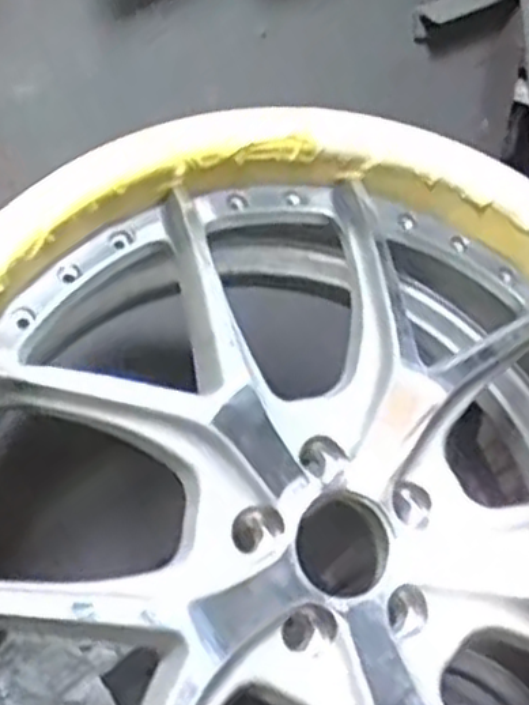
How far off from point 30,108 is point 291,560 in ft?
1.217

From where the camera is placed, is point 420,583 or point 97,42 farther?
point 97,42

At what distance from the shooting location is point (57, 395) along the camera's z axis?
498 millimetres

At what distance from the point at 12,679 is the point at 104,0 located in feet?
1.509

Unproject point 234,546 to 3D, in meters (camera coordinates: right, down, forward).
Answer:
(-0.017, 0.107, 0.530)

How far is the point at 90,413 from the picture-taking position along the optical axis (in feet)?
1.648

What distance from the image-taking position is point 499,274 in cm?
62.2

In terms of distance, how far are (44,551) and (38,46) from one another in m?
0.564

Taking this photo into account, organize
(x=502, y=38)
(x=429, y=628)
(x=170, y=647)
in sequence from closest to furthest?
(x=170, y=647)
(x=429, y=628)
(x=502, y=38)

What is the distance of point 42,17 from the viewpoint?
0.614m

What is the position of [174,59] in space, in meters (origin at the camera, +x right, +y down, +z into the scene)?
(-0.070, -0.230, 0.713)

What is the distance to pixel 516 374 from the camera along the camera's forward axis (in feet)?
2.270

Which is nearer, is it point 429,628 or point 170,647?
point 170,647

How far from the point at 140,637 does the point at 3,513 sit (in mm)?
556

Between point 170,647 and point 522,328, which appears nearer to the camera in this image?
point 170,647

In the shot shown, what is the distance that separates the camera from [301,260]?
0.689 metres

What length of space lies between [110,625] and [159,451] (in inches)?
3.70

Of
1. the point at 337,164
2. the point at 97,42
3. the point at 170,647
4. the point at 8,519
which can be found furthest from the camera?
the point at 8,519

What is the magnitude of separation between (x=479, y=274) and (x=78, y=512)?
55.6 cm

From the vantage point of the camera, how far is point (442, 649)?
1.737ft

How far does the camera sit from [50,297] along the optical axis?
544mm

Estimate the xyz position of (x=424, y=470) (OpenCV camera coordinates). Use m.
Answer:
(0.096, 0.069, 0.562)

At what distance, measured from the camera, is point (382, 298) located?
556 millimetres
